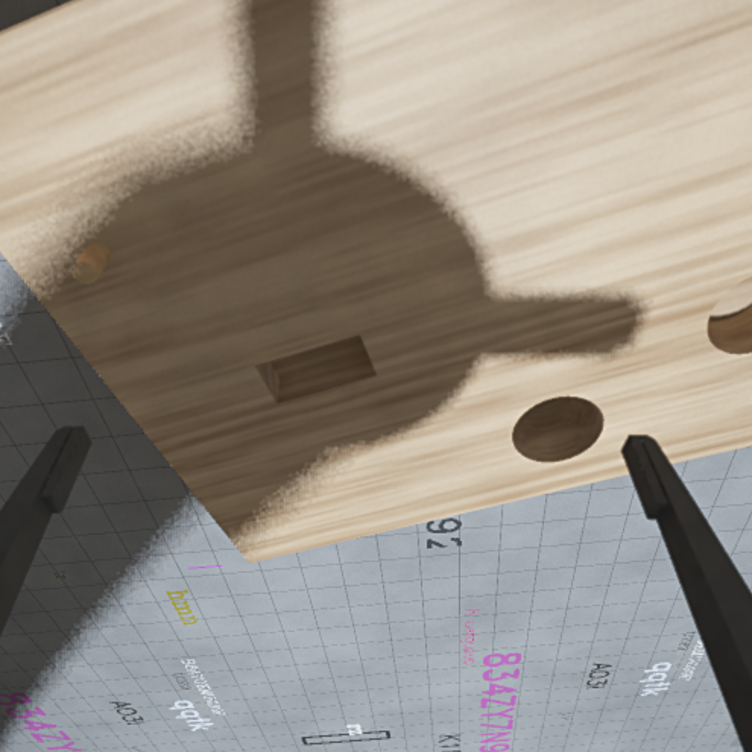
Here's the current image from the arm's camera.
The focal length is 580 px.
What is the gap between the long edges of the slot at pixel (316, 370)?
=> ~1.3 centimetres
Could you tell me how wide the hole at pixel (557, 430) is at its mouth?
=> ~2.5 centimetres
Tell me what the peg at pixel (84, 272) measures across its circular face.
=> ~0.5 centimetres
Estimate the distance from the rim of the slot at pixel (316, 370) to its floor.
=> ~1.0 centimetres
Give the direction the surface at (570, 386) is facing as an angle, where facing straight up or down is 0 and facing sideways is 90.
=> ~0 deg
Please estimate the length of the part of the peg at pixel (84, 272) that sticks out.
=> ~0.8 centimetres
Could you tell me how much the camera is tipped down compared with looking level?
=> ~51 deg
